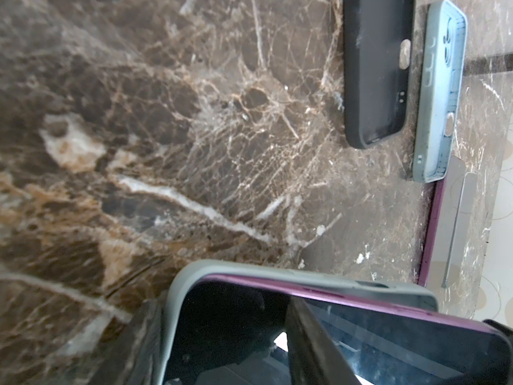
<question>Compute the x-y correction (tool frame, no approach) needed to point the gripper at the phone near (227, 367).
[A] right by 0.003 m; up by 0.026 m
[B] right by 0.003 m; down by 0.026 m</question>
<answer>[B]</answer>
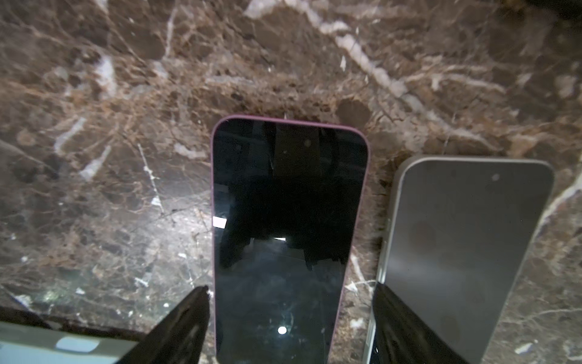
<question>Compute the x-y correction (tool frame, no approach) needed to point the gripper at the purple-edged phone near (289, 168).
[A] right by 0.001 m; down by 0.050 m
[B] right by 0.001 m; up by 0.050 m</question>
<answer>[B]</answer>
